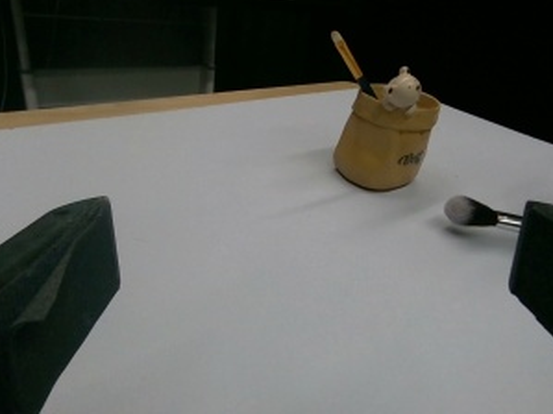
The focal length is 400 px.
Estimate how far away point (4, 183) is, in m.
0.290
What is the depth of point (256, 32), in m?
2.027
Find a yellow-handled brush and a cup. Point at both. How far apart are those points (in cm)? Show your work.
Yellow-handled brush: at (348, 58), depth: about 33.3 cm
Cup: at (385, 141), depth: about 33.5 cm
Offset across the image: about 7.6 cm
Depth offset = 33.5 - 33.3 = 0.2 cm
Total distance = sqrt(offset across the image^2 + depth offset^2) = sqrt(7.6^2 + 0.2^2) = 7.6 cm
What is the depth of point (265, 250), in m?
0.268
